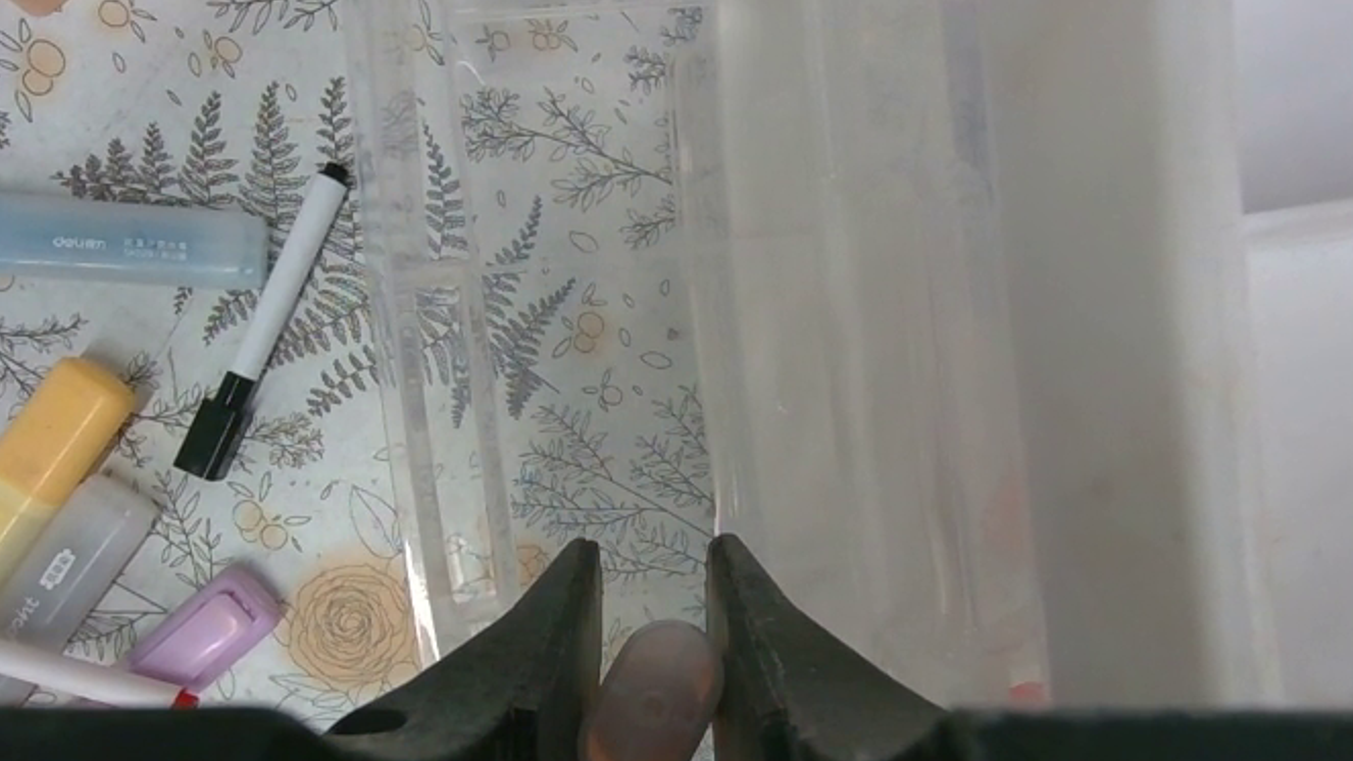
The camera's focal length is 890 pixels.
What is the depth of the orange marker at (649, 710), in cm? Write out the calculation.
True span ≈ 1.5 cm
Endpoints: (599, 685), (703, 737)
Span in pixels = √((703 - 599)² + (737 - 685)²) = 116 px
Distance = focal length × true span / span in pixels = 890 × 1.5 / 116 = 11.5 cm
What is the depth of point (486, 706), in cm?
7.8
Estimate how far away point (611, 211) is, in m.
0.29
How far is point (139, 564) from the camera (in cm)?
27.5
